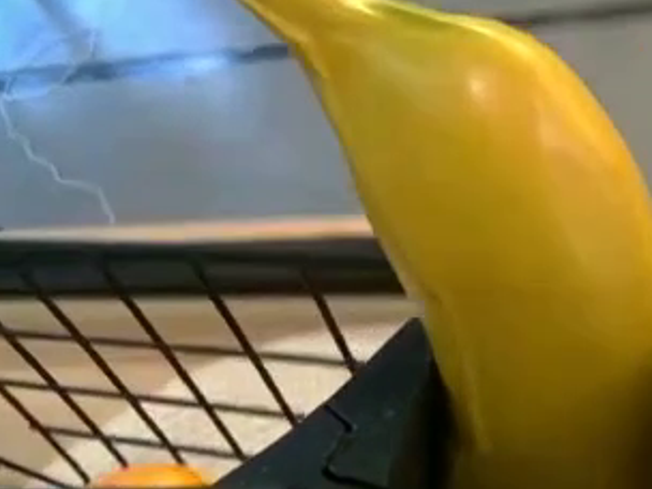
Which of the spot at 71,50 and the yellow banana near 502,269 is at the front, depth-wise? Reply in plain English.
The yellow banana near 502,269 is closest.

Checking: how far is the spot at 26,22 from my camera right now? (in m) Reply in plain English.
2.665 m from the camera.

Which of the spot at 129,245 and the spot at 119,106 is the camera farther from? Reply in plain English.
It would be the spot at 119,106.

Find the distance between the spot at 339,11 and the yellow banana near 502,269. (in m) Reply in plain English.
Close to 0.034 m.

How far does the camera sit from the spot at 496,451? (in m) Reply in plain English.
0.082 m, roughly.

